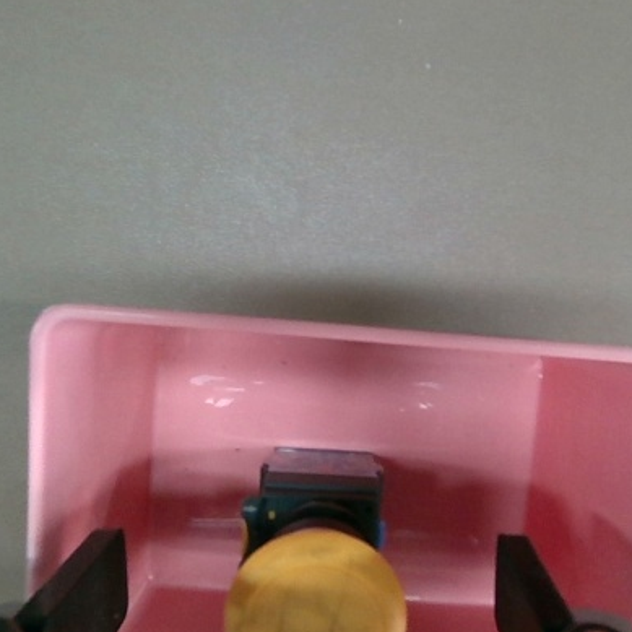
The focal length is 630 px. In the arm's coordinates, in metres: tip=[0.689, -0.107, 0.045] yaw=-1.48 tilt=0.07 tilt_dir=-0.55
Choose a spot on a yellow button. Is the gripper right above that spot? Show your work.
Yellow button: at (316, 619)
Going straight down, the gripper lands at: (316, 549)
Offset right in the picture ≈ 0.001 m
Offset up in the picture ≈ 0.000 m
Picture right, in the arm's axes = (cos(yaw), sin(yaw)) = (cos(-1.48), sin(-1.48)) = (0.091, -0.996)
Picture up, in the arm's axes = (-sin(yaw), cos(yaw)) = (0.996, 0.091)
Move = offset right · picture right + offset up · picture up = 0.001 · (0.091, -0.996) + 0.000 · (0.996, 0.091) = (0.000, -0.001) m
Goal = tip + move = (0.689, -0.107) + (0.000, -0.001) = (0.689, -0.108) m
Length of the move = √(0.000² + (-0.001)²) = 0.001 m
Lined up (within 0.02 m)? 0.001 < 0.02, so yes
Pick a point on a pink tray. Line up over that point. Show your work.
Pink tray: at (161, 411)
Going straight down, the gripper lands at: (316, 549)
Offset right in the picture ≈ -0.051 m
Offset up in the picture ≈ 0.029 m
Picture right, in the arm's axes = (cos(yaw), sin(yaw)) = (cos(-1.48), sin(-1.48)) = (0.091, -0.996)
Picture up, in the arm's axes = (-sin(yaw), cos(yaw)) = (0.996, 0.091)
Move = offset right · picture right + offset up · picture up = -0.051 · (0.091, -0.996) + 0.029 · (0.996, 0.091) = (0.024, 0.053) m
Goal = tip + move = (0.689, -0.107) + (0.024, 0.053) = (0.713, -0.054) m
Length of the move = √(0.024² + 0.053²) = 0.058 m
Lined up to begin with (within 0.02 m)? 0.058 ≥ 0.02, so no
